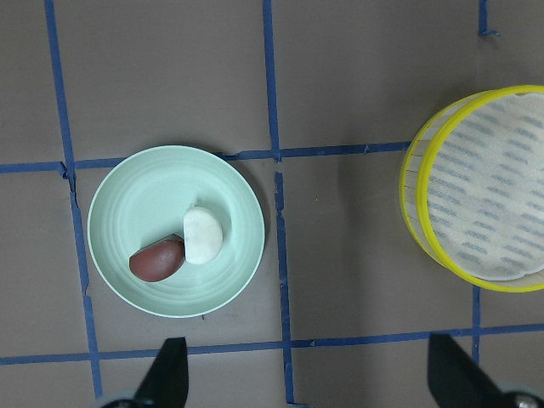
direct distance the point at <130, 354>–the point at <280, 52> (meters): 0.412
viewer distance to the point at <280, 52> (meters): 0.448
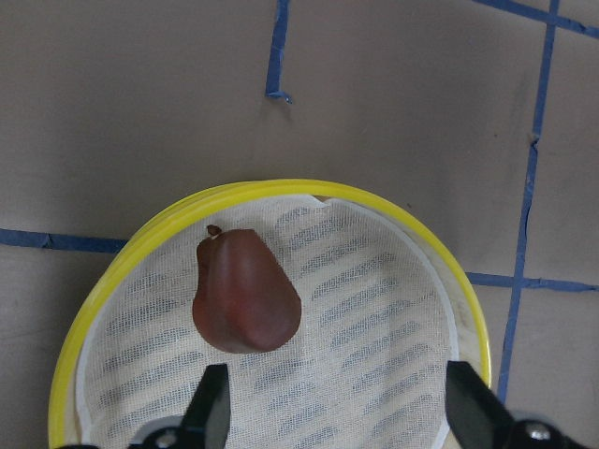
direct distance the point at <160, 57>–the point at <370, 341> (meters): 0.235
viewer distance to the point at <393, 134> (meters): 0.349
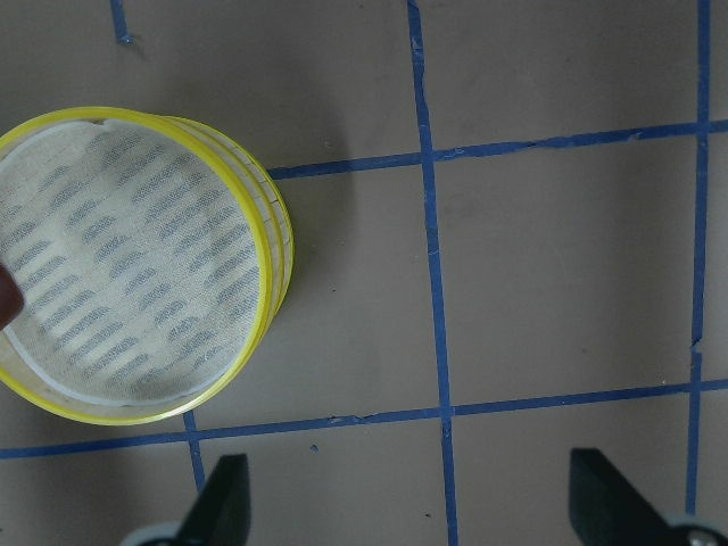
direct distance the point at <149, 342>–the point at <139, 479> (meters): 0.204
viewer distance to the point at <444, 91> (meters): 0.443
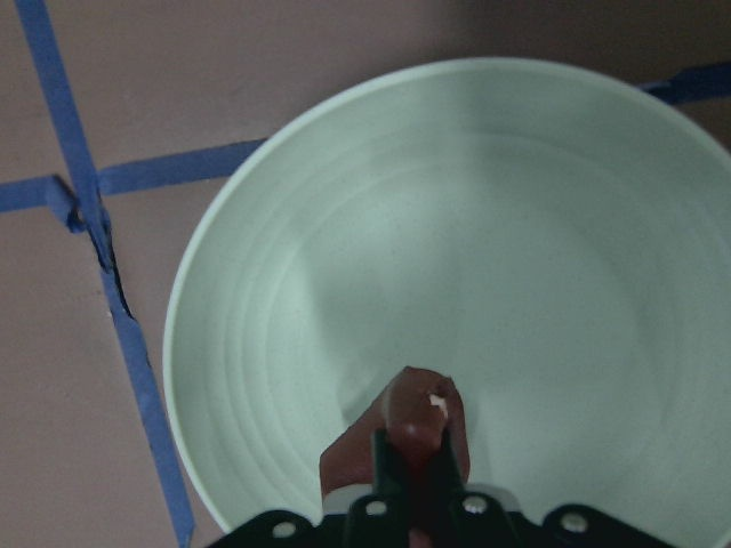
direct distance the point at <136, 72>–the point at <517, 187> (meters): 0.150
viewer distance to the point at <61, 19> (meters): 0.199
